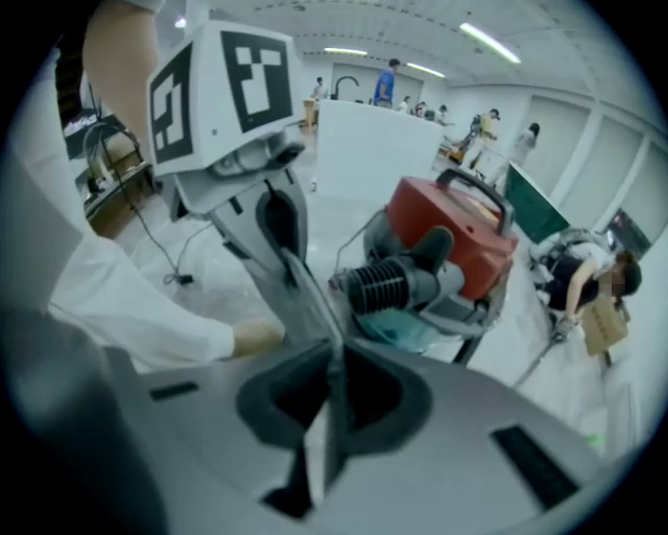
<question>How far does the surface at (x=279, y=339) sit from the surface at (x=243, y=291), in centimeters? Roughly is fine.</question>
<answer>23 centimeters</answer>
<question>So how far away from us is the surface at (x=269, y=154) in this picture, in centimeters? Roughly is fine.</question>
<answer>9 centimeters</answer>
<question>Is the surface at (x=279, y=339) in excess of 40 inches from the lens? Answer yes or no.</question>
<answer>no</answer>
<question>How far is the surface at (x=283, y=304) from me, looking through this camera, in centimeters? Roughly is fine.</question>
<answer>16 centimeters</answer>
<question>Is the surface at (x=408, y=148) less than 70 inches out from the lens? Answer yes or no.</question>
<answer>yes</answer>
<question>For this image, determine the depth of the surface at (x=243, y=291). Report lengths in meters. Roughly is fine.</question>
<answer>0.53 meters</answer>
